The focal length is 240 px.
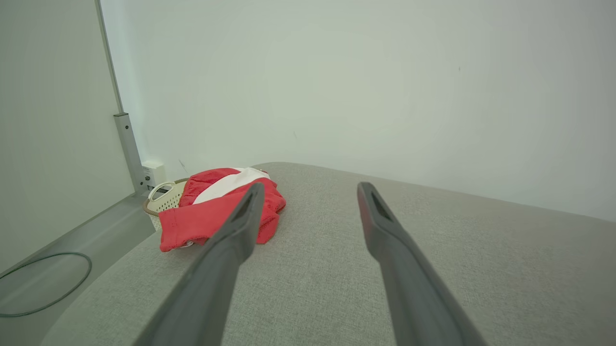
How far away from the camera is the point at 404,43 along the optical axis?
535 millimetres

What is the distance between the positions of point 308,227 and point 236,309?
5.22 inches

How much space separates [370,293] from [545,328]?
158 millimetres

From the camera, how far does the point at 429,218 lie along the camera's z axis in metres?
0.340

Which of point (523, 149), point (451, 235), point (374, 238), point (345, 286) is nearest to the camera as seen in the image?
point (374, 238)

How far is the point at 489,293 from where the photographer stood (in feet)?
0.750

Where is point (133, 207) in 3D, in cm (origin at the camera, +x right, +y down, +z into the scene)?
(-66.9, 16.3, 89.0)

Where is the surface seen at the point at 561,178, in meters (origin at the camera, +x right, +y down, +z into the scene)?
(0.611, 0.031, 0.536)

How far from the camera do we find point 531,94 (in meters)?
0.498

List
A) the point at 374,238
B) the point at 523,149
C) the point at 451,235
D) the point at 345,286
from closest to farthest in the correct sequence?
the point at 374,238 → the point at 345,286 → the point at 451,235 → the point at 523,149

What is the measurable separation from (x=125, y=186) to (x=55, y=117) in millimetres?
309

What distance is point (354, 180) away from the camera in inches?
17.75

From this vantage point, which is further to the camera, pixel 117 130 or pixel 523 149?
pixel 117 130

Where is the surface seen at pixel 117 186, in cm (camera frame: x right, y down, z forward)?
(-64.0, 7.1, 77.7)

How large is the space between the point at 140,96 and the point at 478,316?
3.305 feet

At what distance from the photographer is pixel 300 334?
0.201 m

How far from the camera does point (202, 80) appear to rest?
70.7 centimetres

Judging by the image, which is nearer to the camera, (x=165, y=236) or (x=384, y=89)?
(x=165, y=236)

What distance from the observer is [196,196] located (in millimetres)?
340

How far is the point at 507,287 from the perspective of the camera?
23.5 cm

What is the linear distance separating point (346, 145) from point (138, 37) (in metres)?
0.727

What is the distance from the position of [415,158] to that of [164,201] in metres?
0.809

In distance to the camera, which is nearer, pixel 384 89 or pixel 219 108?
pixel 384 89
